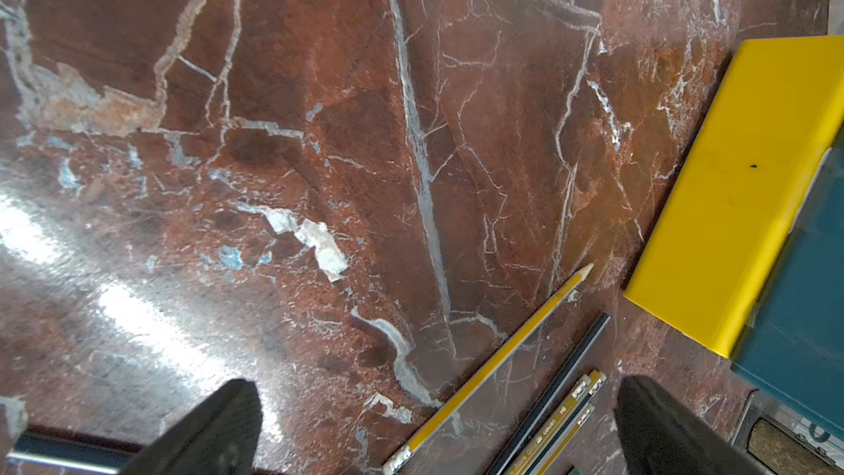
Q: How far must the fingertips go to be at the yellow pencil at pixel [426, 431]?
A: 0.16 m
